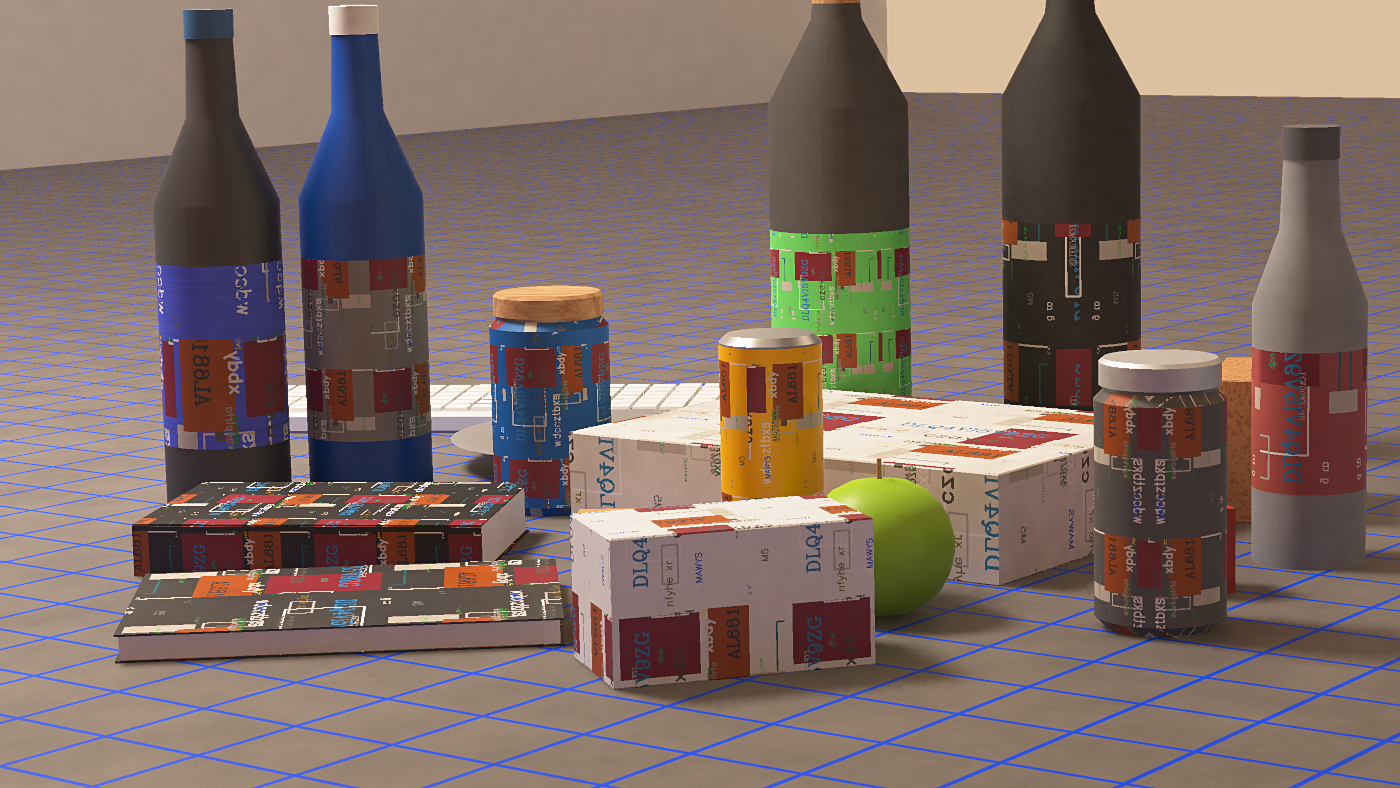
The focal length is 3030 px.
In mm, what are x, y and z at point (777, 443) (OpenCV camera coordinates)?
(39, 25, 1536)

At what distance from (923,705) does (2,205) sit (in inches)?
123.63

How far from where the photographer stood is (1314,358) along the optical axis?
5.161 feet

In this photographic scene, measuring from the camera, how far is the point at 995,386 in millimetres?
2281

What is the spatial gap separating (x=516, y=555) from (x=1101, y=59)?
51.2cm

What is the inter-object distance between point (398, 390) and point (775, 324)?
243 millimetres

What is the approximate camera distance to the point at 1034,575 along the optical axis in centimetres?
159.3

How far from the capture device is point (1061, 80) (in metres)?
1.890

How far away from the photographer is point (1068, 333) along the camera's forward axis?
1905mm

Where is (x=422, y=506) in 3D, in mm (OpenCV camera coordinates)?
(-153, 62, 1674)

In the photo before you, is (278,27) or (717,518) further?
(278,27)

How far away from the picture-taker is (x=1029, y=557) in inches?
62.58

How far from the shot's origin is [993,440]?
5.465ft

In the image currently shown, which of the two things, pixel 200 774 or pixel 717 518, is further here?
pixel 717 518

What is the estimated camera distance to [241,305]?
1808 mm

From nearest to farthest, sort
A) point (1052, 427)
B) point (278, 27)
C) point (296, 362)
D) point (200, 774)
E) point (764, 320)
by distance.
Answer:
point (200, 774)
point (1052, 427)
point (296, 362)
point (764, 320)
point (278, 27)

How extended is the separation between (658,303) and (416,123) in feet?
9.760

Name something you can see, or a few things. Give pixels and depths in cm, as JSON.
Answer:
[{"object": "box", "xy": [722, 590], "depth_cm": 137.4}, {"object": "bottle", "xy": [1309, 373], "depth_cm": 157.5}]
